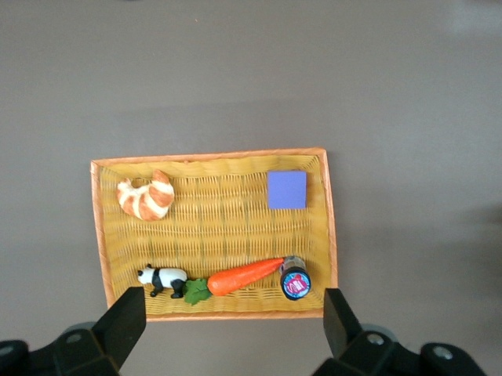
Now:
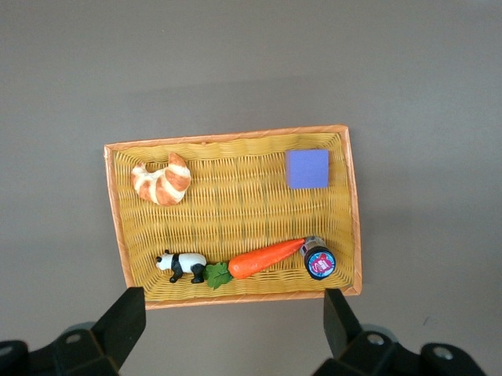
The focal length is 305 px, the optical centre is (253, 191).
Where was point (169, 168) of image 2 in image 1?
[152, 184]
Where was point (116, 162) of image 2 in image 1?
[102, 177]
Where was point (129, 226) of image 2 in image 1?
[112, 240]
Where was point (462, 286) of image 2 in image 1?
[443, 311]
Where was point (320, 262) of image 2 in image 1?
[295, 283]
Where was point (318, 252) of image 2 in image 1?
[294, 273]
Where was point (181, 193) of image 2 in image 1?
[164, 209]
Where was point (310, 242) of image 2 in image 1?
[288, 262]
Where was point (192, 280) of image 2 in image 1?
[172, 295]
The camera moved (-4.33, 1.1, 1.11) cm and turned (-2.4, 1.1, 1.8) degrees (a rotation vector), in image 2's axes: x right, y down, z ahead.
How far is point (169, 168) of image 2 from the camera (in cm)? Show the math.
Same point in image 1: (152, 184)
Lens distortion: small
Without the rotation = (152, 184) rotated by (2.4, -1.1, -1.8) degrees = (145, 174)
Shift in x = 145 - 169 = -24 px
Pixels from centre = 145 - 253 = -108 px
Depth = (focal length * move right - pixels from centre * move ahead) / shift = (305 * (-4.33) - (-108) * 1.11) / (-24) = (-1320.65 - (-119.88)) / (-24) = -1200.77 / (-24) = 50.0 cm
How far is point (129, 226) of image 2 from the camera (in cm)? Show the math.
Same point in image 1: (112, 240)
Lens distortion: small
Without the rotation = (112, 240) rotated by (2.4, -1.1, -1.8) degrees = (107, 232)
Shift in x = 107 - 129 = -22 px
Pixels from centre = 107 - 253 = -146 px
Depth = (focal length * move right - pixels from centre * move ahead) / shift = (305 * (-4.33) - (-146) * 1.11) / (-22) = (-1320.65 - (-162.06)) / (-22) = -1158.59 / (-22) = 52.7 cm
